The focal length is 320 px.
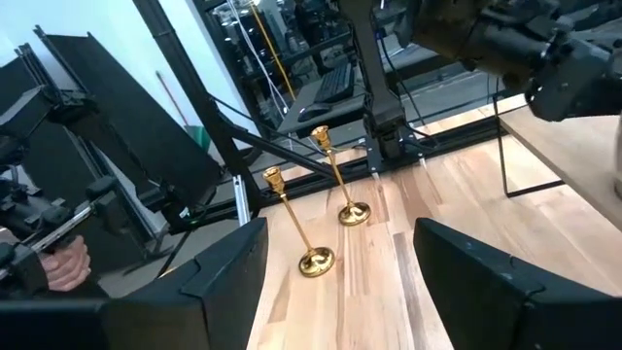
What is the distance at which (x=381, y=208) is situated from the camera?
619 millimetres

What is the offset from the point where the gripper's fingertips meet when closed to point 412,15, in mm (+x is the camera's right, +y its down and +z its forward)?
(80, -170, 187)

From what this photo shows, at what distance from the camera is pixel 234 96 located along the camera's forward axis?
11.908 ft

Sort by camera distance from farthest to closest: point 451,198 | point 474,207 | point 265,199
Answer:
point 265,199 > point 451,198 > point 474,207

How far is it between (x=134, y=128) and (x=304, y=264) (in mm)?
2718

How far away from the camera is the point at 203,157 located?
143.71 inches

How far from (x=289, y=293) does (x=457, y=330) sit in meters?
0.47

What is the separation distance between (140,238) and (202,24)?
2259mm

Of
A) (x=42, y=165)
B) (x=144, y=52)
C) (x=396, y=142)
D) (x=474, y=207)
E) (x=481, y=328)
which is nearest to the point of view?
(x=481, y=328)

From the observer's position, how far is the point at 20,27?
2.48 metres

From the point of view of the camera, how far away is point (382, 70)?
605 mm

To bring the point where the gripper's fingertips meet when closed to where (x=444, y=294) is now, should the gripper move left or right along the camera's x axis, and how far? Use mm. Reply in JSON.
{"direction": "right", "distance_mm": 25}

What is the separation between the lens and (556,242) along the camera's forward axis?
410 millimetres

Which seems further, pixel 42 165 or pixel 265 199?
pixel 42 165

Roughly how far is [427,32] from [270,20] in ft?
11.84

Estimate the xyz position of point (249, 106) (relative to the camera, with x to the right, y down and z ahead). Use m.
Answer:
(-0.813, -0.817, 3.764)

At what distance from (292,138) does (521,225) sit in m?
0.75

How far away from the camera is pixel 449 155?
68.9 cm

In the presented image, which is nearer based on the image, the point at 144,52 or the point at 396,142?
the point at 396,142

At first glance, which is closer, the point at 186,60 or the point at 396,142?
the point at 186,60

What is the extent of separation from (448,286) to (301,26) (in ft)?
12.73

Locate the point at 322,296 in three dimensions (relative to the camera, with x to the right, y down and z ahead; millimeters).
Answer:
(8, 189, 488)

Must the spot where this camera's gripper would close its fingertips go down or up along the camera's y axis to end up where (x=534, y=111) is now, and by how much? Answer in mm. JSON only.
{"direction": "up", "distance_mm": 68}

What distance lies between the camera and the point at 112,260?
8.574 ft

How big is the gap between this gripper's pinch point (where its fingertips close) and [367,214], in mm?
519

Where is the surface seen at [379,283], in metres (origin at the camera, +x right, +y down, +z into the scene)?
(0.093, 0.161, 0.466)

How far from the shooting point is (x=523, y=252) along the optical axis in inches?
16.42
